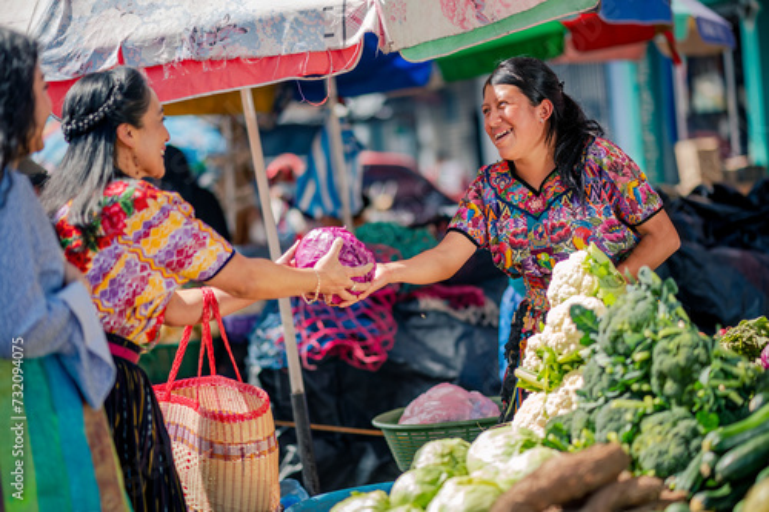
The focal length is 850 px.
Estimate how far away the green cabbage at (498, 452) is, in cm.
233.0
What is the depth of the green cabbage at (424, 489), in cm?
230.5
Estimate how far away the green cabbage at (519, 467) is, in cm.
218.4
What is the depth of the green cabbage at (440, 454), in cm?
243.6
